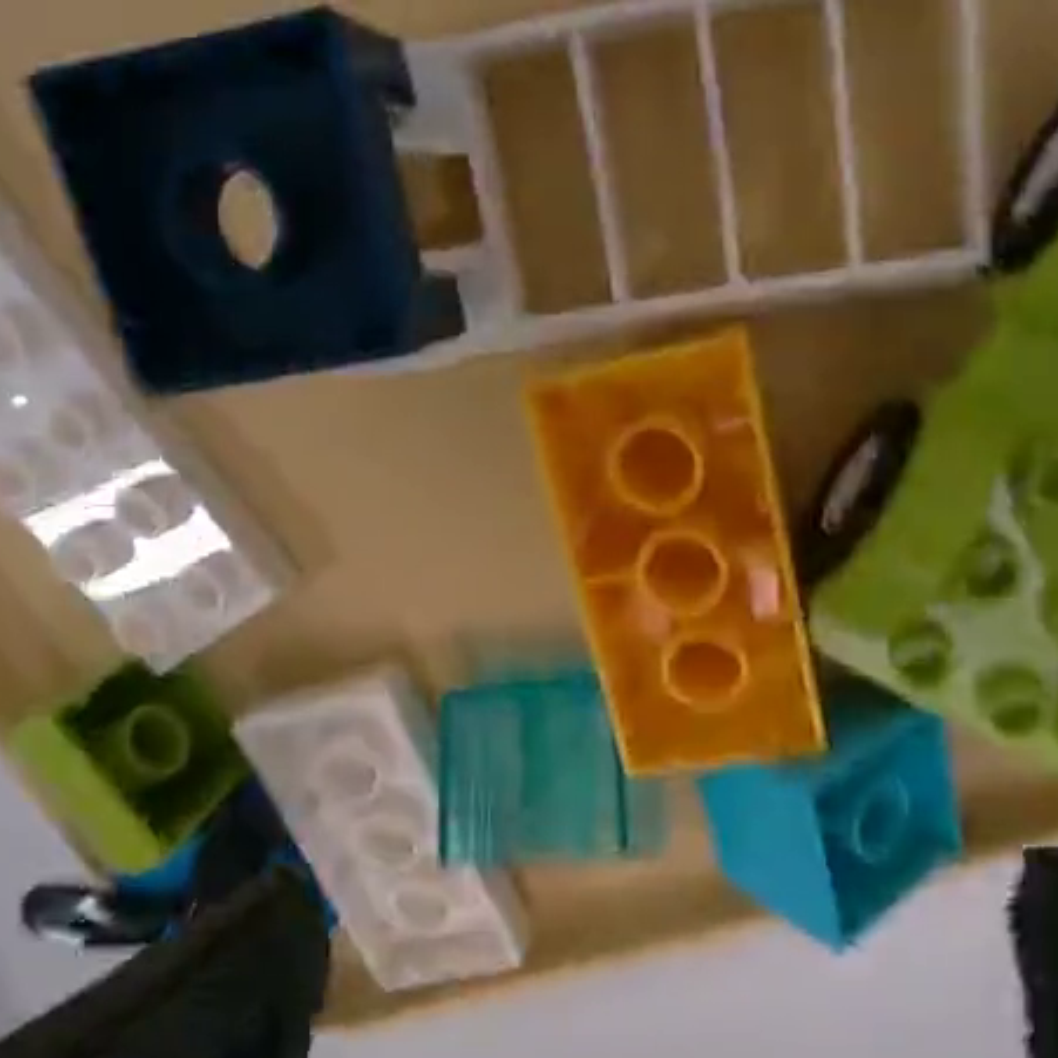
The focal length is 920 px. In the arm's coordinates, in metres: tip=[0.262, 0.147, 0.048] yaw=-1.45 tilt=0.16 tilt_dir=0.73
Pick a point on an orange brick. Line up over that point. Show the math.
Orange brick: pixel (683, 564)
Spot straight below the gripper: (700, 695)
Offset right in the image ≈ -0.002 m
Offset up in the image ≈ 0.021 m
Image right, in the arm's axes = (cos(yaw), sin(yaw)) = (cos(-1.45), sin(-1.45)) = (0.121, -0.993)
Image up, in the arm's axes = (-sin(yaw), cos(yaw)) = (0.993, 0.121)
Move = offset right × image right + offset up × image up = -0.002 × (0.121, -0.993) + 0.021 × (0.993, 0.121) = (0.021, 0.005) m
Goal = tip + move = (0.262, 0.147) + (0.021, 0.005) = (0.283, 0.152) m
Distance to move = √(0.021² + 0.005²) = 0.022 m
Lined up before the move (within 0.02 m)? 0.022 ≥ 0.02, so no
